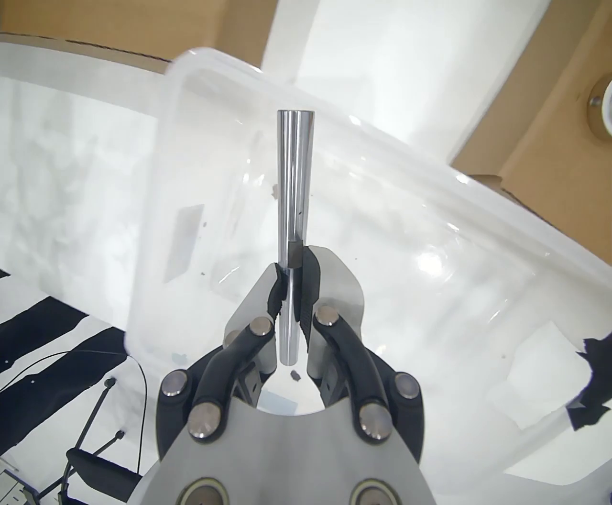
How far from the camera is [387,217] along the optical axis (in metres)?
0.207

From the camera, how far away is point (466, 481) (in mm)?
282

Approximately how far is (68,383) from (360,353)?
3.495 feet

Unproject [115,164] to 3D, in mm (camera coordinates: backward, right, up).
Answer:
(-234, -197, 87)

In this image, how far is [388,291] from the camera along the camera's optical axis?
8.95 inches

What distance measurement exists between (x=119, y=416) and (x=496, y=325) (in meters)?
1.861

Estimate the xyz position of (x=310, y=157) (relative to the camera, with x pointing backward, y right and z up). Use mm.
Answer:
(-97, 4, 38)

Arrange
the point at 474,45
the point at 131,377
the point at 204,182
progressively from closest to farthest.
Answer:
1. the point at 474,45
2. the point at 204,182
3. the point at 131,377

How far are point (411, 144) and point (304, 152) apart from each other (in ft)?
0.436

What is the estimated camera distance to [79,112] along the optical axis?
222 millimetres

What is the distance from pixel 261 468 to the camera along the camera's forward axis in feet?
0.157

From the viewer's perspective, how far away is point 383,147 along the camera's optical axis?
188 millimetres

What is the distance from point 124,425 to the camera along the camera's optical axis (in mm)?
1264

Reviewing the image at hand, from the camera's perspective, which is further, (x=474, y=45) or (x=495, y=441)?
(x=495, y=441)

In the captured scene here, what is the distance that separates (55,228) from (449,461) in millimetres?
592

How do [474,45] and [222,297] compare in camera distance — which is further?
[222,297]

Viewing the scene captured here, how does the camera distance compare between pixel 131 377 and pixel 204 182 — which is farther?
pixel 131 377

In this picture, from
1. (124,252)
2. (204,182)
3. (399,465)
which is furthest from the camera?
(124,252)

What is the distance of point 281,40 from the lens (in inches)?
6.82

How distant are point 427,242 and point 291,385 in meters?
0.237

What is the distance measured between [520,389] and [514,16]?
0.351 m

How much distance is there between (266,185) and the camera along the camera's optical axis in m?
0.214

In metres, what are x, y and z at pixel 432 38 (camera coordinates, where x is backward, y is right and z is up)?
(-0.156, 0.097, 0.155)
